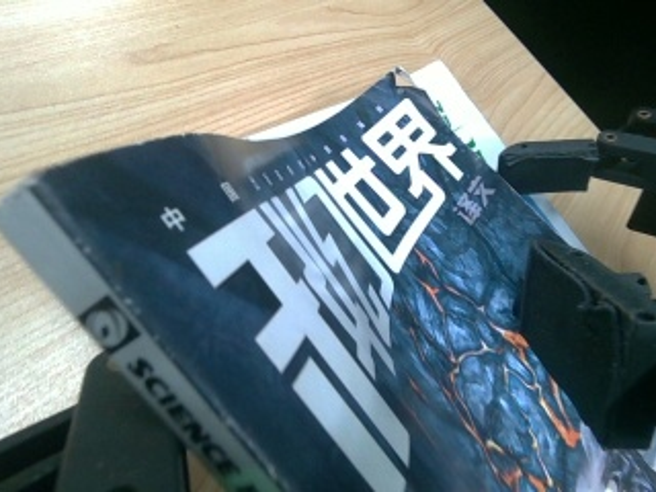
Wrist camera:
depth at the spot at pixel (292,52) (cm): 21.2
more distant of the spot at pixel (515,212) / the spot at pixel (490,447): spot at pixel (515,212)
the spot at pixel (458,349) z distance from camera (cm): 14.2
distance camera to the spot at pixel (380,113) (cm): 17.7
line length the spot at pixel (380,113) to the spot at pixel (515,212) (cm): 7.2
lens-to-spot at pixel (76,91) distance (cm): 15.5
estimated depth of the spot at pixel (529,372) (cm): 15.0
